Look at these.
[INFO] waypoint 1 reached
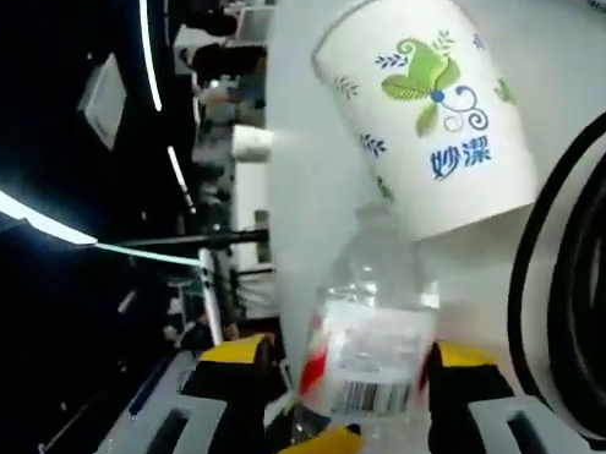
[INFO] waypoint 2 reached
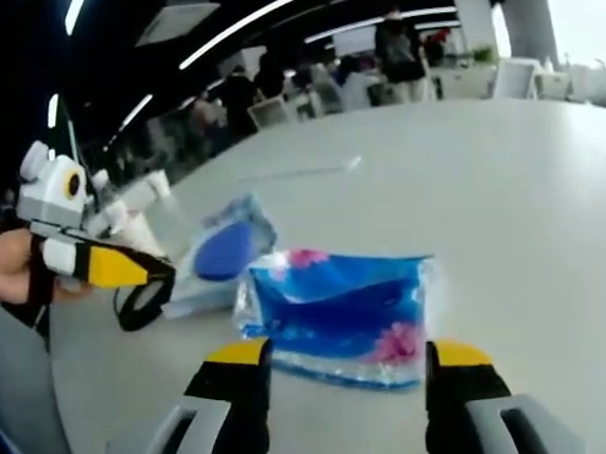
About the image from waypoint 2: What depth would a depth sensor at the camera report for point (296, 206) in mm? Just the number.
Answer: 357
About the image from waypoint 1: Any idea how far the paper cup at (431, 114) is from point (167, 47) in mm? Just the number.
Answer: 5073
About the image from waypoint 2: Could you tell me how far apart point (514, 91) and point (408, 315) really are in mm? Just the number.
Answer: 1635
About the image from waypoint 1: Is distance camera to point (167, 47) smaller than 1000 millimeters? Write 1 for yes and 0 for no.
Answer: 0
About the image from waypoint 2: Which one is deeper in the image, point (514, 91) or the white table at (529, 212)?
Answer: point (514, 91)
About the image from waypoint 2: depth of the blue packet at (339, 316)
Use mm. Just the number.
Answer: 160
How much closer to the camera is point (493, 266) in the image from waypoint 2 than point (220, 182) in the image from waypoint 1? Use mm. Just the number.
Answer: 4412
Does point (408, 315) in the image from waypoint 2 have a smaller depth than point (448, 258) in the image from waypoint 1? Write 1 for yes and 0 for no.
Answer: 0
